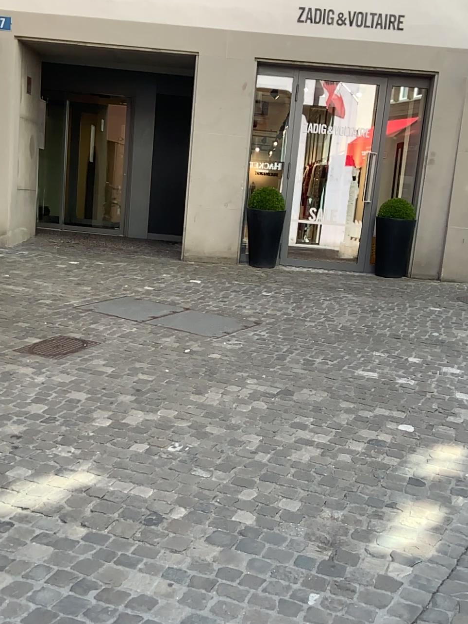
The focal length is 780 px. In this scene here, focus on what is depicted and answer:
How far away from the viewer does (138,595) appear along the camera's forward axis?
243 cm

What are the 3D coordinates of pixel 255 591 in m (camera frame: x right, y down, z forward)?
(0.07, 0.91, 2.49)

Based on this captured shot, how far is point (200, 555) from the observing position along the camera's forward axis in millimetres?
2692

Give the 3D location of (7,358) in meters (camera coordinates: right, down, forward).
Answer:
(-1.41, 0.29, 4.82)

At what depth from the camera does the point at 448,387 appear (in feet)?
15.9

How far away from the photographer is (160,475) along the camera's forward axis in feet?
10.9

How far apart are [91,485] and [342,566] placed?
109cm

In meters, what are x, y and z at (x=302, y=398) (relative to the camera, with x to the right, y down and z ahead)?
(0.40, 0.51, 4.49)

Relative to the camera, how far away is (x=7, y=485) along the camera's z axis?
10.2 ft

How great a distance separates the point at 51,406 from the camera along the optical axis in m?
4.06

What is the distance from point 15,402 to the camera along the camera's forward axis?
4.07 meters

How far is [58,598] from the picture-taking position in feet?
7.80

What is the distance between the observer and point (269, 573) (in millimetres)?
2605
